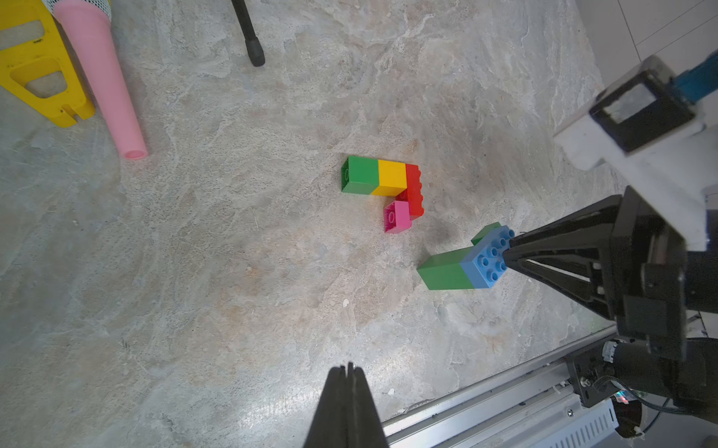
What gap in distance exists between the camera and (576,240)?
0.575 feet

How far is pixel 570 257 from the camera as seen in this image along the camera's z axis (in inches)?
7.23

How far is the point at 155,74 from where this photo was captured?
10.61 inches

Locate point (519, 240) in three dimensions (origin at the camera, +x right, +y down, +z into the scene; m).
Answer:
(0.156, 0.004, 0.229)

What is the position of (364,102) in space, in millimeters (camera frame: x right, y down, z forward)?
(21, -171, 345)

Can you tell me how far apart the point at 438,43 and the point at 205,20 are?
343 millimetres

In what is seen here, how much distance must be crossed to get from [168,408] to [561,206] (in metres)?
0.598

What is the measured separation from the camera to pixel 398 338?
11.71 inches

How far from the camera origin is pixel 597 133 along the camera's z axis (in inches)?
5.64

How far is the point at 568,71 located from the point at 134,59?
739 millimetres

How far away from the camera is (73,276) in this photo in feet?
0.712

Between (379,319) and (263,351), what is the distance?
130mm

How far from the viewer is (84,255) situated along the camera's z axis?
222 mm

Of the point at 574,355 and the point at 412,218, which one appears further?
the point at 574,355

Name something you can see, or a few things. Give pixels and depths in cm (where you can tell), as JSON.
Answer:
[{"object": "pink toy microphone", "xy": [105, 85], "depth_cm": 23.2}, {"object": "yellow brick", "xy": [390, 179], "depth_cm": 30.3}, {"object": "yellow plastic triangle", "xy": [35, 65]}, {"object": "longer red brick", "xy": [414, 189], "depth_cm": 31.2}, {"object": "green brick", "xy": [362, 174], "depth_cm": 29.3}, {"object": "pink brick", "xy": [396, 216], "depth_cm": 29.9}]

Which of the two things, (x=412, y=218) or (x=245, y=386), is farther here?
(x=412, y=218)

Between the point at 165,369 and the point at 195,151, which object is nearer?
the point at 165,369

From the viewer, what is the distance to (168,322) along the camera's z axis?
232 mm
